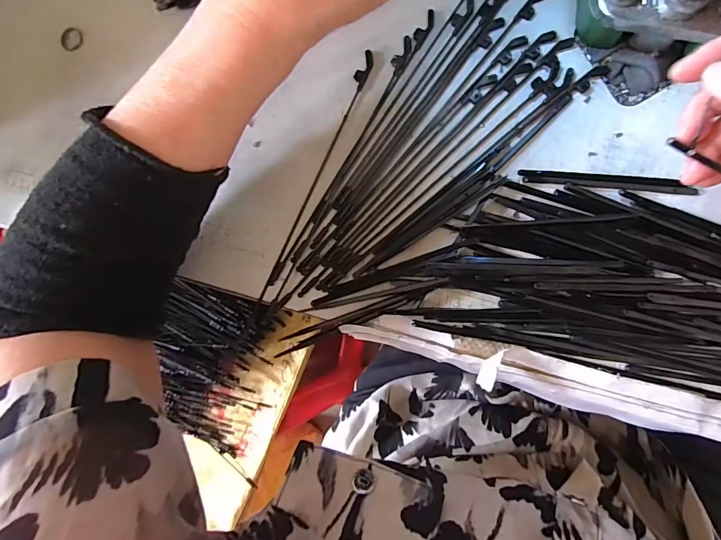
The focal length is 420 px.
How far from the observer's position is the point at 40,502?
0.542ft

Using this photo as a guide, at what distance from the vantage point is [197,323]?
47.9 centimetres

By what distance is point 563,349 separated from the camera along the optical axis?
0.238 meters

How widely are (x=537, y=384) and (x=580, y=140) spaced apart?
0.151 m

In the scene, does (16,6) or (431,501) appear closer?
(431,501)

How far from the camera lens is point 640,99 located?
0.235 m

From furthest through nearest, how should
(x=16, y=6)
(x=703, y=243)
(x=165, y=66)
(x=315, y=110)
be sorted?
1. (x=16, y=6)
2. (x=315, y=110)
3. (x=703, y=243)
4. (x=165, y=66)

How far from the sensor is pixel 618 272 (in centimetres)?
22.9

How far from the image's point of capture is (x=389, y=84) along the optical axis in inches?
10.53

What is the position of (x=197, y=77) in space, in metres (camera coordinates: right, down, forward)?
(-0.074, -0.090, 0.197)

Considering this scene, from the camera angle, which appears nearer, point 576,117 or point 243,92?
point 243,92

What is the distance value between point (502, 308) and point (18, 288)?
0.243 m

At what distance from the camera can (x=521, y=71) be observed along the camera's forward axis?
24.9 cm

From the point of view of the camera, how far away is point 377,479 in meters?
0.230

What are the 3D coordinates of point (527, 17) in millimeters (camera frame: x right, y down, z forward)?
(108, -162, 248)

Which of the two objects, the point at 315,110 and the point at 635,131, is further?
the point at 315,110

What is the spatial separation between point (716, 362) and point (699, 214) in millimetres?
85

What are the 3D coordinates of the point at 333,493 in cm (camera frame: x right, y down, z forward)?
(-1.2, 11.2, 22.3)

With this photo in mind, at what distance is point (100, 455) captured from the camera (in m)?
0.179

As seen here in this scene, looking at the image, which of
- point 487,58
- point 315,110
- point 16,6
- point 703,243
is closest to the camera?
point 703,243

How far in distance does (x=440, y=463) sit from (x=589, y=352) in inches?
5.44

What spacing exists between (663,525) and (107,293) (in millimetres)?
405

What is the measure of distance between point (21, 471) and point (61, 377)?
37 mm
